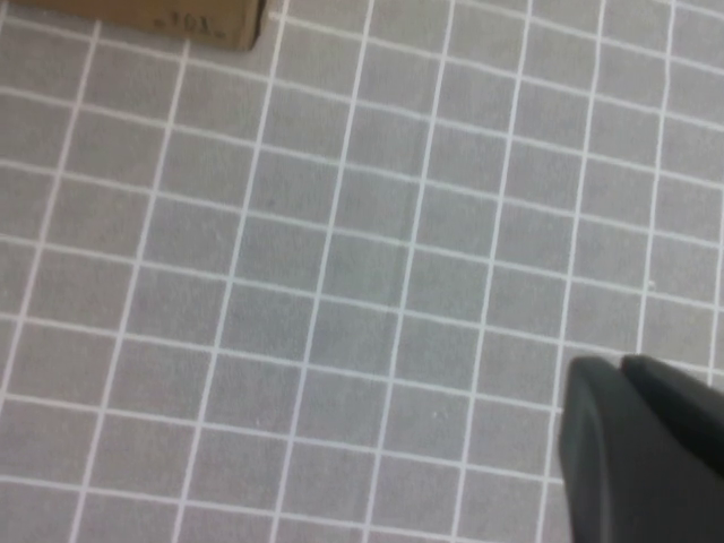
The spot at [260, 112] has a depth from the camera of 38.4 cm.
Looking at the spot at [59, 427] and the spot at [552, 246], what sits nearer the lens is the spot at [59, 427].
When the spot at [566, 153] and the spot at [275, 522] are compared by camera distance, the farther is the spot at [566, 153].
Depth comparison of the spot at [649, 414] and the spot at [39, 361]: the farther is the spot at [39, 361].
